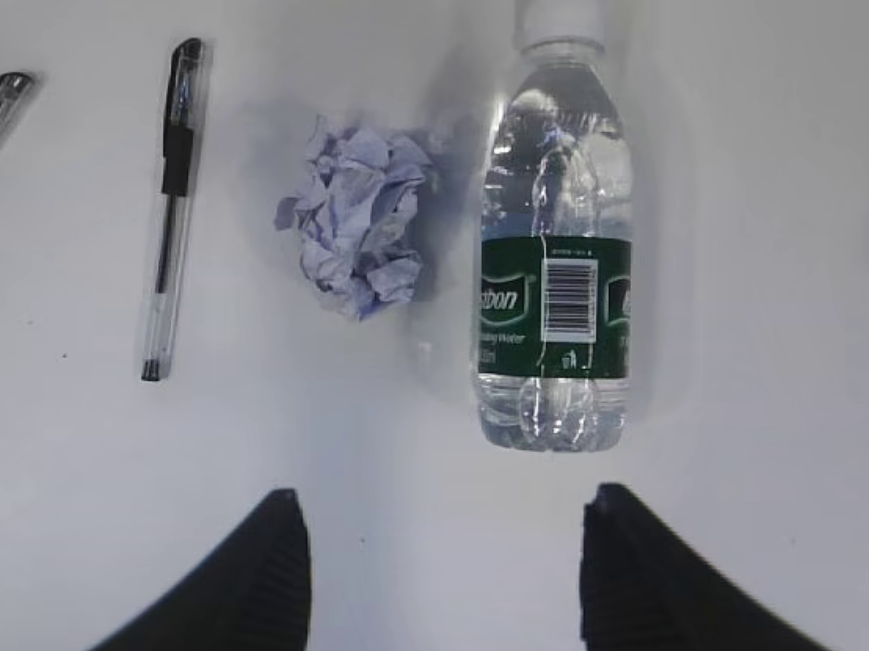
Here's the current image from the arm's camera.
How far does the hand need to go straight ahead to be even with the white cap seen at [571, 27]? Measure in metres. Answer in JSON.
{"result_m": 0.22}

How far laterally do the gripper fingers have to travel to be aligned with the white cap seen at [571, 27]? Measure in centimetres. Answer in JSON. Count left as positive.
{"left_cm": -6}

